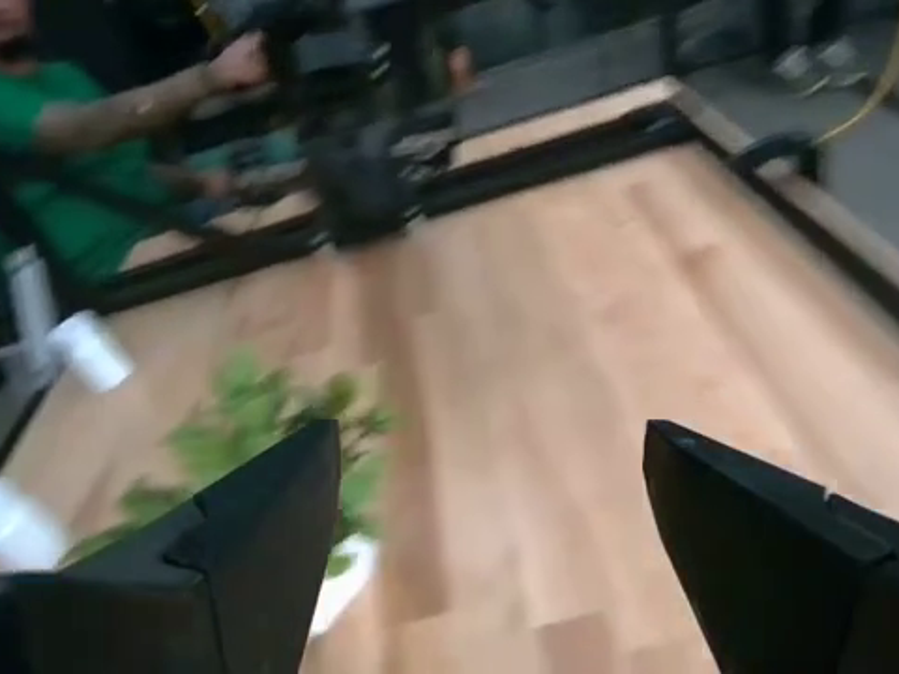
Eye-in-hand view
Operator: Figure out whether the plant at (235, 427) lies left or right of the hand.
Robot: Left, that's it.
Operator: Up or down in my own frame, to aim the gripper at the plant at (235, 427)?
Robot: It's down.
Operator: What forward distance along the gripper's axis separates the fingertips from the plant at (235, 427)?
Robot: Close to 5.4 in.
